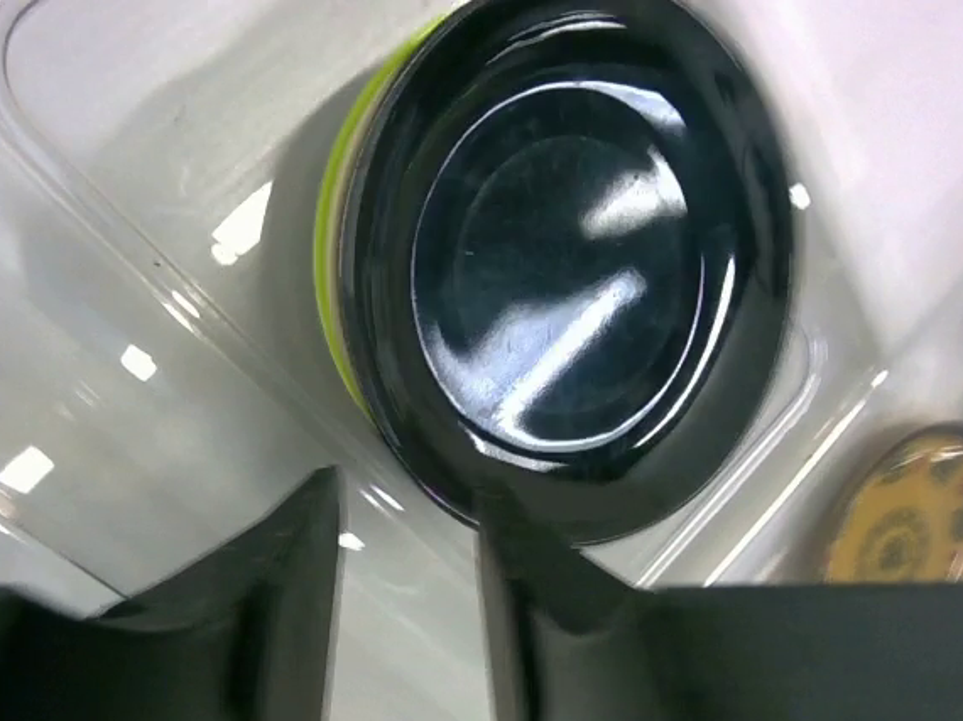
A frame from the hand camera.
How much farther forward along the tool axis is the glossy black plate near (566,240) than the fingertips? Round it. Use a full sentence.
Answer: Along the gripper's pointing direction, the glossy black plate near (566,240) lies ahead of the fingertips by 8 cm.
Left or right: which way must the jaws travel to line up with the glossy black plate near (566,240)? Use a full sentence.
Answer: In this image, the glossy black plate near (566,240) sits on the gripper's right.
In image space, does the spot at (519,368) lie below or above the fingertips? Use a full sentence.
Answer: In the shot, the spot at (519,368) is above the fingertips.
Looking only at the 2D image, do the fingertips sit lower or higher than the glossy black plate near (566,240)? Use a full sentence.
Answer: The fingertips are lower in the 2D image.
